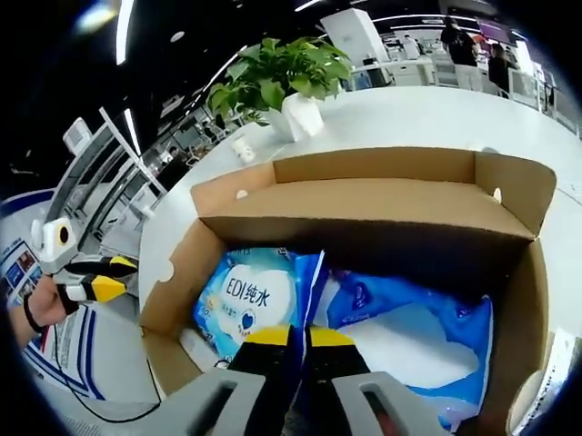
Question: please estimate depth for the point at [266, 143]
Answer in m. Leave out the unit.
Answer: 0.620

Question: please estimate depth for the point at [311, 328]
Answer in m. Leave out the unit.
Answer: 0.102

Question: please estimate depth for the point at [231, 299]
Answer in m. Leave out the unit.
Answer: 0.161

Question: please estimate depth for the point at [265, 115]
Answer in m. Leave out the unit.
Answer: 0.437

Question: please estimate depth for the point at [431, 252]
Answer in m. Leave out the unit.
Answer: 0.092

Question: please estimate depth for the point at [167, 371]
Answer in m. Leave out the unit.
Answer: 0.101

